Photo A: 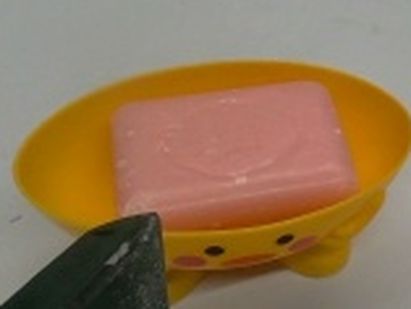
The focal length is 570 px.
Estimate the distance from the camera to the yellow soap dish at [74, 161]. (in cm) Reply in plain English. The estimated depth of the yellow soap dish at [74, 161] from the camera is 20.5 centimeters.
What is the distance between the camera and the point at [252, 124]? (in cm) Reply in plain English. Along the camera's viewing axis, the point at [252, 124] is 19.2 centimeters out.
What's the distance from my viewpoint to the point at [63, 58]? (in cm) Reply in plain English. Looking through the camera, the point at [63, 58] is about 30.8 centimeters away.
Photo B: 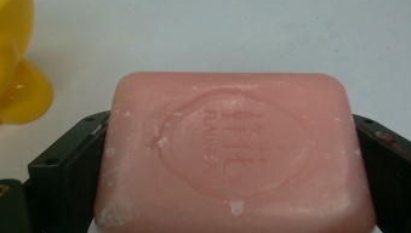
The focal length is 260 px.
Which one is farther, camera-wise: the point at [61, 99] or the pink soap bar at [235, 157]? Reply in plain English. Depth comparison of the point at [61, 99] and the pink soap bar at [235, 157]: the farther is the point at [61, 99].
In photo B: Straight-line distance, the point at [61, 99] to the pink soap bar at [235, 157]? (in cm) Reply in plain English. distance from the point at [61, 99] to the pink soap bar at [235, 157] is roughly 10.2 centimeters
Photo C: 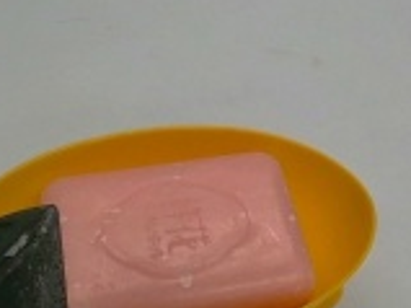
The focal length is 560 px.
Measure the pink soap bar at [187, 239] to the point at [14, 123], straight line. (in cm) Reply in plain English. Taking depth into account, the pink soap bar at [187, 239] and the point at [14, 123] are 13.2 centimeters apart.
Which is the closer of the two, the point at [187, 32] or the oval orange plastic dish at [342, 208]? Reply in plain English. Comparing the point at [187, 32] and the oval orange plastic dish at [342, 208], the smaller distance from the camera belongs to the oval orange plastic dish at [342, 208].
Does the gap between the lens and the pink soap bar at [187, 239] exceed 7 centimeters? yep
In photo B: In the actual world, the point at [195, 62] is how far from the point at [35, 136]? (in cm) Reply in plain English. The point at [35, 136] lies at a distance from the point at [195, 62] of about 8.7 centimeters.
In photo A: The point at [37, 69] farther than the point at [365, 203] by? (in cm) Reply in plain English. The range offset of the point at [37, 69] beyond the point at [365, 203] is 13.0 centimeters.
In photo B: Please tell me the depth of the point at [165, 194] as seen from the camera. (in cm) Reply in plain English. Measured from the camera, the point at [165, 194] is 6.8 centimeters away.
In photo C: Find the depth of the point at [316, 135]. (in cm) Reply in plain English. Measured from the camera, the point at [316, 135] is 26.5 centimeters away.
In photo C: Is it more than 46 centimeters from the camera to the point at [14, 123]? nope
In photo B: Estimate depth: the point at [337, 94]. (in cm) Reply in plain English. The range from the camera to the point at [337, 94] is 8.1 centimeters.
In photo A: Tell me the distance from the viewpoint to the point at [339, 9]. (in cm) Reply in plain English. The camera's distance to the point at [339, 9] comes out to 32.8 centimeters.
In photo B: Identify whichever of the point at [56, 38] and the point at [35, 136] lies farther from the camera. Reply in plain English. Comparing the point at [35, 136] and the point at [56, 38], the more distant object is the point at [56, 38].
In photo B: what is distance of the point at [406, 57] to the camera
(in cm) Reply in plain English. In camera coordinates, the point at [406, 57] has a depth of 14.9 centimeters.
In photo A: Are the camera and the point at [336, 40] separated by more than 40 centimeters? nope
